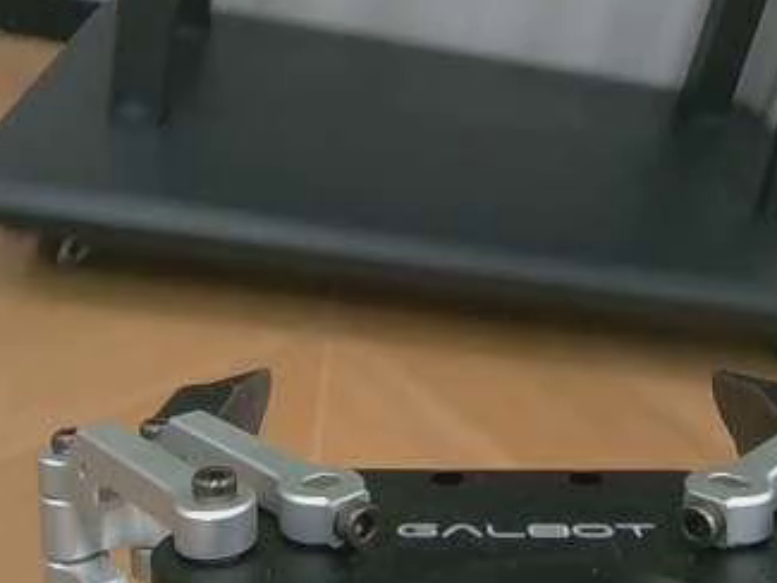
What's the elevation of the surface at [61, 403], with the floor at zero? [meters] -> 0.000
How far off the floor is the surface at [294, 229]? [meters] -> 0.082
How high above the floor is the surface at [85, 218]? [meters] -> 0.075
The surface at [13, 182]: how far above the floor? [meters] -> 0.083
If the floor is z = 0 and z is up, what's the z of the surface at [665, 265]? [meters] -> 0.085
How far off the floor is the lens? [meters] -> 0.381
